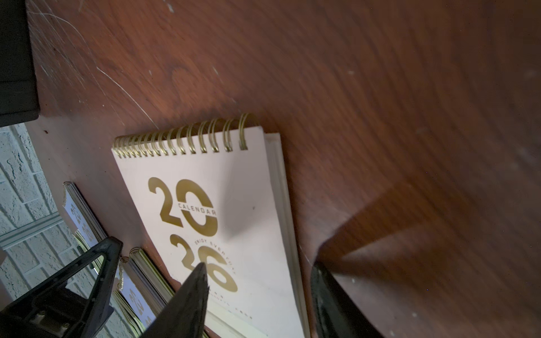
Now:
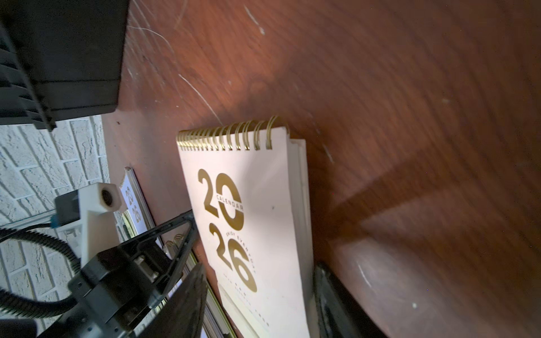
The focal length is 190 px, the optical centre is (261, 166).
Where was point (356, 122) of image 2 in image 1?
[277, 104]
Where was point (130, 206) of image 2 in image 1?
[79, 225]
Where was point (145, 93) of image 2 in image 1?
[66, 93]
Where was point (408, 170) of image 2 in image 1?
[330, 149]
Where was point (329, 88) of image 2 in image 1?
[247, 69]
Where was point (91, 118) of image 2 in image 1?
[13, 129]
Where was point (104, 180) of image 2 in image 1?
[46, 200]
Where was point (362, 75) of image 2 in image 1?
[275, 52]
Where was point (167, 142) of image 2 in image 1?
[102, 149]
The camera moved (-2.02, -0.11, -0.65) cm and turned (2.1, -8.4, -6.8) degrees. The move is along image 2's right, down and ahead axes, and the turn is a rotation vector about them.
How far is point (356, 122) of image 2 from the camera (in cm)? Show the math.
Match in image 1: (277, 104)
Lens distortion: small
With the camera's turn undone = (277, 104) rotated by (-2.1, 8.4, 6.8) degrees = (312, 114)
Parallax in x = 312 - 356 = -44 px
Pixels from centre = 312 - 261 = 51 px
Depth = (focal length · move right - pixels from centre · move ahead) / parallax = (190 · (-2.02) - 51 · (-0.65)) / (-44) = (-383.8 - (-33.15)) / (-44) = -350.65 / (-44) = 8.0 cm
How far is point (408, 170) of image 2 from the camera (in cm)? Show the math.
Match in image 1: (330, 149)
Lens distortion: small
With the camera's turn undone = (330, 149) rotated by (-2.1, 8.4, 6.8) degrees = (365, 166)
Parallax in x = 365 - 408 = -43 px
Pixels from centre = 365 - 261 = 104 px
Depth = (focal length · move right - pixels from centre · move ahead) / parallax = (190 · (-2.02) - 104 · (-0.65)) / (-43) = (-383.8 - (-67.6)) / (-43) = -316.2 / (-43) = 7.4 cm
